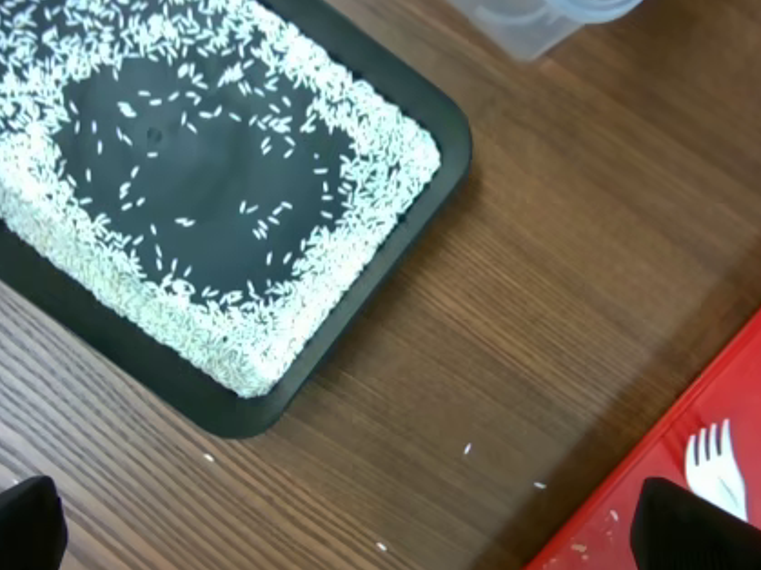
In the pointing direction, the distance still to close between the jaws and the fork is 16.7 cm.
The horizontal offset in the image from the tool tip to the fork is 18.7 cm right.
